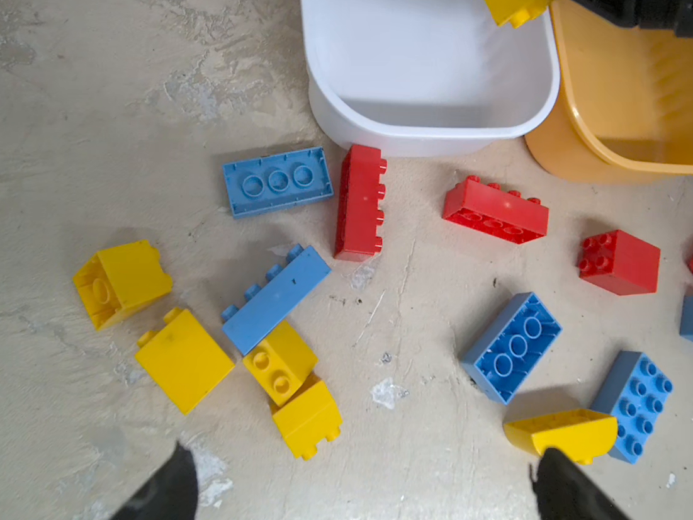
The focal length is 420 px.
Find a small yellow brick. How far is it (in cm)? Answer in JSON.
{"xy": [581, 430], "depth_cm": 26.3}
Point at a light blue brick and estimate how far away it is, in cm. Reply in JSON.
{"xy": [518, 336], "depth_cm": 27.3}
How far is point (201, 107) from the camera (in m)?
0.272
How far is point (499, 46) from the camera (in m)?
0.315
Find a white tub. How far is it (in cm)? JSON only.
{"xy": [425, 82], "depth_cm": 31.5}
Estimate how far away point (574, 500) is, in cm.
7.9
